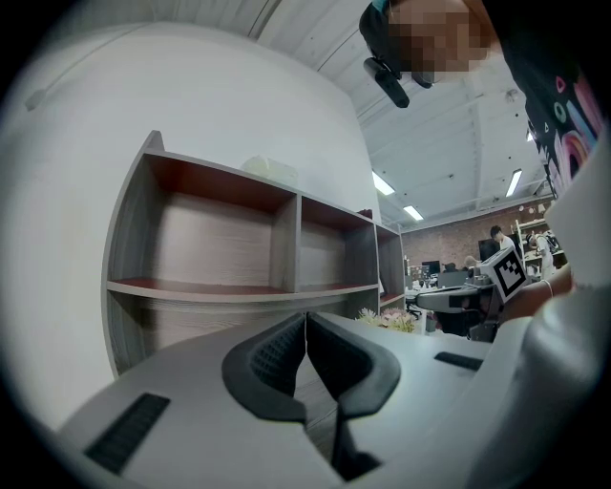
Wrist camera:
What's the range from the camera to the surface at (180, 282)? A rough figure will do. 10 inches
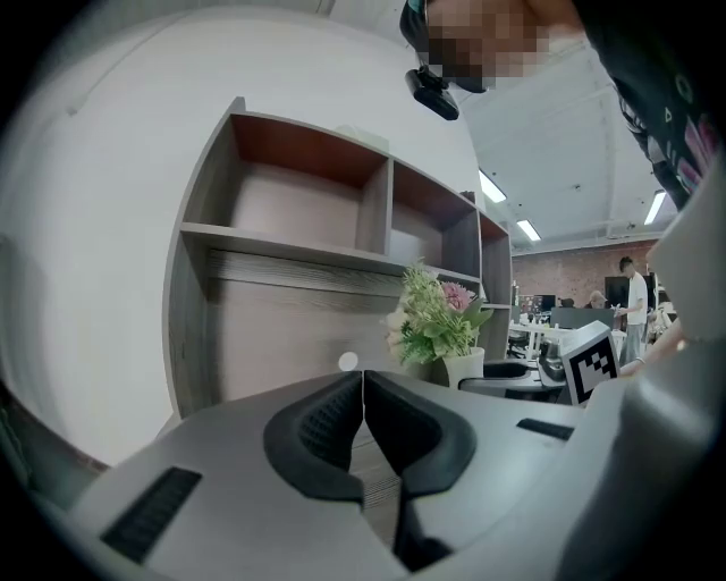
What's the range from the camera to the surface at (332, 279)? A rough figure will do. 15 inches
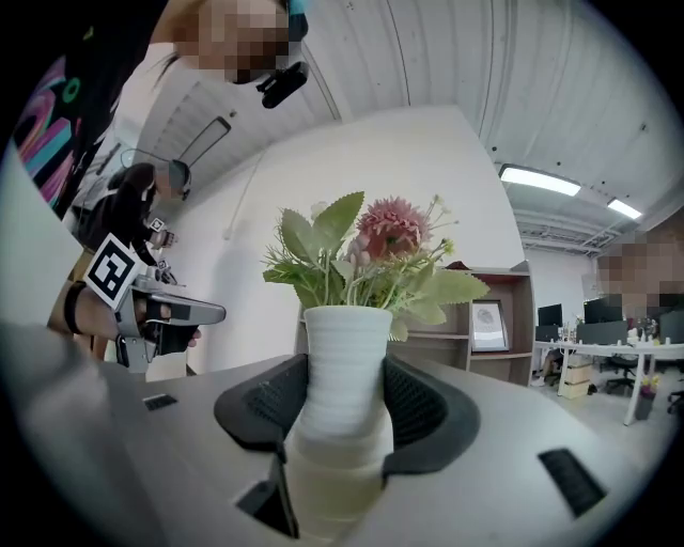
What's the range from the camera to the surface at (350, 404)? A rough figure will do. 3 inches
